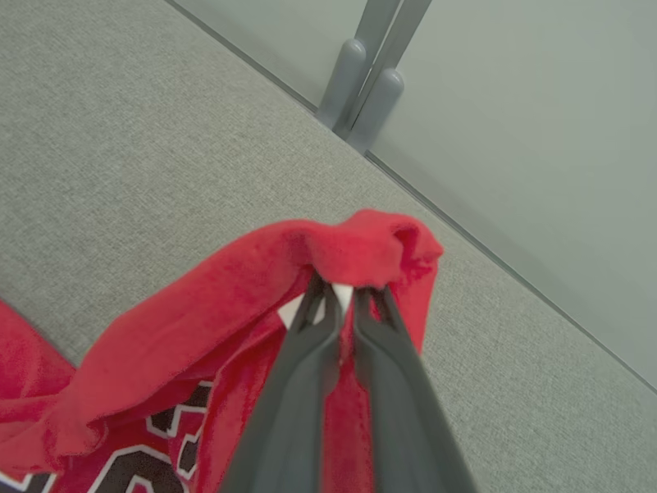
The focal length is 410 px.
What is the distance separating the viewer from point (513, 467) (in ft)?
0.834

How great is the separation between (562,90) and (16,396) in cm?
53.9

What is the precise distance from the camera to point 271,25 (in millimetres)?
622

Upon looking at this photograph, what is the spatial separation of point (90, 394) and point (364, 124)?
58.9 centimetres

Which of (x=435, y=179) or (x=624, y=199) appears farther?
(x=435, y=179)

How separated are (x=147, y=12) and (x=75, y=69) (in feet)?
0.293

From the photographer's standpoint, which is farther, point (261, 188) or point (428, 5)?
point (428, 5)

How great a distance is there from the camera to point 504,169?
1.837ft

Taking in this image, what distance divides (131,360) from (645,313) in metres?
0.700

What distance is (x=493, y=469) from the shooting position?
0.249 m

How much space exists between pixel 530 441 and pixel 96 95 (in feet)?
1.214

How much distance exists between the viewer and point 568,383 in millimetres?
301

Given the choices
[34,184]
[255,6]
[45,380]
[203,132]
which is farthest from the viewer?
[255,6]

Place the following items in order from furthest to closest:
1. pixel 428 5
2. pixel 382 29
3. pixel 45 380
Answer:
pixel 382 29
pixel 428 5
pixel 45 380

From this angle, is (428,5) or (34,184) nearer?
(34,184)

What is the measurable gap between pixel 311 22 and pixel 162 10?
0.301 metres

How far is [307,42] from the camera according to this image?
60.6 centimetres

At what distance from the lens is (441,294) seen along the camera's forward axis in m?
0.294

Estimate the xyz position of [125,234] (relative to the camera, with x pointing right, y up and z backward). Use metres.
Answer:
(-0.118, 0.007, -0.236)

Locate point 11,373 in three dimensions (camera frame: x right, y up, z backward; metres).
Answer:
(-0.143, -0.057, -0.180)

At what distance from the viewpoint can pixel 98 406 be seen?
0.132 metres

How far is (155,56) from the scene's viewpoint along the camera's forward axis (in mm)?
302

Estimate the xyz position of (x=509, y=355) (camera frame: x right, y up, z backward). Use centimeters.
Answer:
(13.1, -7.9, -29.1)
